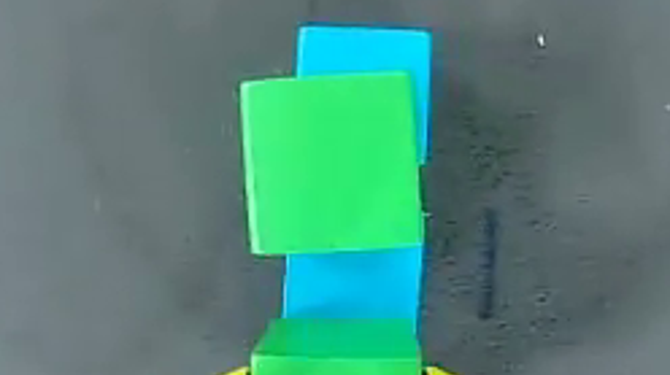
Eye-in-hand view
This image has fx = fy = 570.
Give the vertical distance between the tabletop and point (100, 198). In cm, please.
0.0 cm.

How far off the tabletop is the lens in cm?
15.3 cm.

